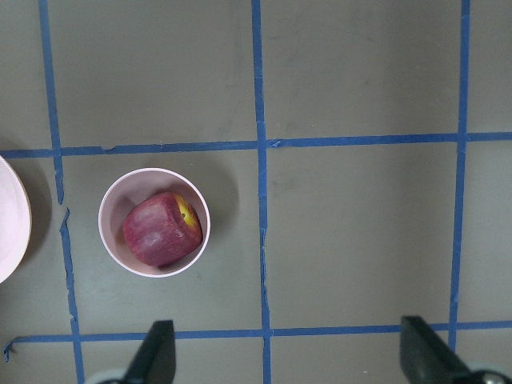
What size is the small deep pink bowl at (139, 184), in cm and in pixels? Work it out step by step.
Physical span: about 11.8 cm
Edge pixels: (98, 222), (210, 222)
Span in pixels = 210 - 98 = 112 px
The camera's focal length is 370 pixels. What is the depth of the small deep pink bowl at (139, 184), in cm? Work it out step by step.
Distance from the camera = focal length * physical span / span in pixels = 370 * 11.8 / 112 = 39.0 cm
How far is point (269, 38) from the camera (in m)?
0.419
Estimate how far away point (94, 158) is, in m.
0.440
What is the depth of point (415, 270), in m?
0.456
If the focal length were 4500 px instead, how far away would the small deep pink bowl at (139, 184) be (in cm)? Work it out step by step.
Distance from the camera = focal length * physical span / span in pixels = 4500 * 11.8 / 112 = 474.1 cm
